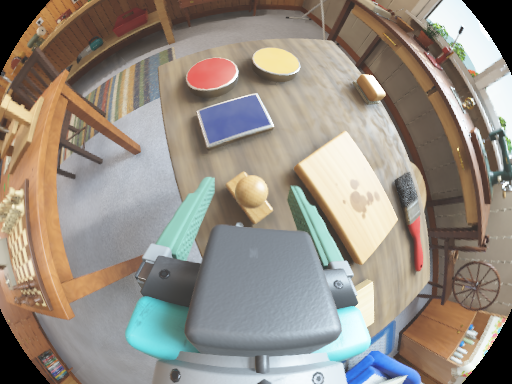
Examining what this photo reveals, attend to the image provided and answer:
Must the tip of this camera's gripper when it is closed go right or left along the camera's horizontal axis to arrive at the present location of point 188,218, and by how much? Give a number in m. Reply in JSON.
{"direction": "left", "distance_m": 0.038}

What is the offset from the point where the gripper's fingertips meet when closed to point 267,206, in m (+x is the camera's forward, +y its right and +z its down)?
(0.037, 0.018, 0.021)

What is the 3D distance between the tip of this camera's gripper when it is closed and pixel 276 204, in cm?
6.7

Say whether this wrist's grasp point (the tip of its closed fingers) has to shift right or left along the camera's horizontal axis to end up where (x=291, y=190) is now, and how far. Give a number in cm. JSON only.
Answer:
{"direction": "right", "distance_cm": 3.8}

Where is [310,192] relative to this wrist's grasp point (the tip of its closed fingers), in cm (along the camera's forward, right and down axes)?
(5.8, 7.9, 0.4)

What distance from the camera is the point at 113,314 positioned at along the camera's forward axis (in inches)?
28.69

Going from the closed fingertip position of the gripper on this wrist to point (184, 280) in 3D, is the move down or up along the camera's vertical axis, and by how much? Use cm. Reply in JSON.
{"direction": "down", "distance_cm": 3.4}

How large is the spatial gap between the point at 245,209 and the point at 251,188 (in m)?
0.063

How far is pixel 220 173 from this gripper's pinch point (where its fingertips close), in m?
0.074

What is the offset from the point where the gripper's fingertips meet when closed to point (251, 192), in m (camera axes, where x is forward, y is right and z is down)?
(-0.022, 0.000, 0.003)

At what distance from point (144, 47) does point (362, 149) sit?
2.212 meters

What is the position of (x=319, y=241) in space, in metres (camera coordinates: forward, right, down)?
(0.095, 0.039, 0.030)

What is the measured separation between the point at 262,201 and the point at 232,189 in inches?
2.50

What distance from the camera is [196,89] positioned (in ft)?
0.720

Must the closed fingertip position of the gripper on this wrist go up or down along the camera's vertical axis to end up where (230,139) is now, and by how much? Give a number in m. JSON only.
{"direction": "up", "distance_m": 0.068}

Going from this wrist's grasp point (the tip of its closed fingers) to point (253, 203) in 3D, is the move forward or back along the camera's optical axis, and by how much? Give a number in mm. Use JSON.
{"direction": "back", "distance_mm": 18}

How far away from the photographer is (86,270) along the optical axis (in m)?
0.754

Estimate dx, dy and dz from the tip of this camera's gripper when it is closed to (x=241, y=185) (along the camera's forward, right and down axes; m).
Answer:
(-0.018, -0.009, -0.003)

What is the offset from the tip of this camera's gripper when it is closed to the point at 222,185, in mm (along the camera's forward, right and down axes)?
(53, -40, -6)

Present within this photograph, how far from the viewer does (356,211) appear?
0.210 meters
